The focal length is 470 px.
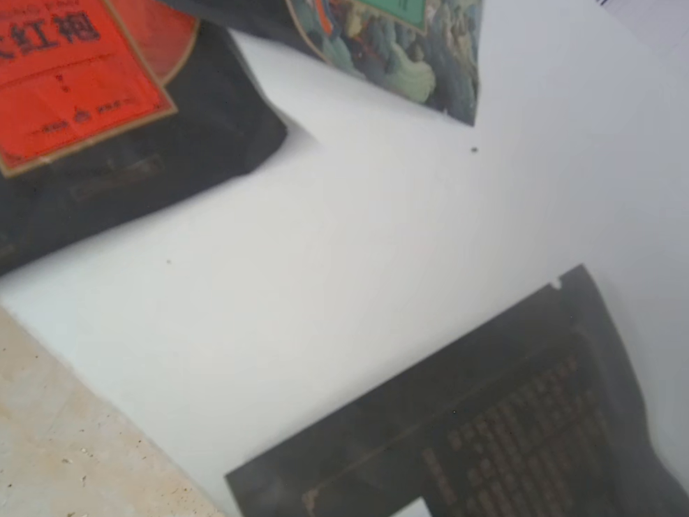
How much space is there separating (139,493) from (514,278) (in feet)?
1.200

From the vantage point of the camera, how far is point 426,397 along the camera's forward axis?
10.1 centimetres

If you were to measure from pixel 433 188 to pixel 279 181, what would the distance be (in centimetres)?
4.0

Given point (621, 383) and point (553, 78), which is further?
point (553, 78)

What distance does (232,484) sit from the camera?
8.8 cm

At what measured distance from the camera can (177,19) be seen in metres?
0.127

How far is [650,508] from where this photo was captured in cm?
10.2

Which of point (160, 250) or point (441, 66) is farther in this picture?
point (441, 66)

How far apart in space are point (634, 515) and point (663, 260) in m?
0.068

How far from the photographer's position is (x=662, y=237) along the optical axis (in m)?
0.137

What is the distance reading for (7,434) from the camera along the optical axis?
36.9 cm

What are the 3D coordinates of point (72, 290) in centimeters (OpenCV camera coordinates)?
(-5.6, 0.7, 9.8)

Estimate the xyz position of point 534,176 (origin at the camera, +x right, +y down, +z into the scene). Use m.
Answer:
(0.055, -0.021, 0.136)

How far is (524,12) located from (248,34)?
93mm

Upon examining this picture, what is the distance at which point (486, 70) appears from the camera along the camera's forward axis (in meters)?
0.148

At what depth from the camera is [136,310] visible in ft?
0.323

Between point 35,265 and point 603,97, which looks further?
point 603,97

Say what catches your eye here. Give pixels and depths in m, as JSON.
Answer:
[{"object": "red-orange tea bag", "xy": [24, 47], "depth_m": 0.112}, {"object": "black barcode tea bag", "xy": [532, 446], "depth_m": 0.101}]
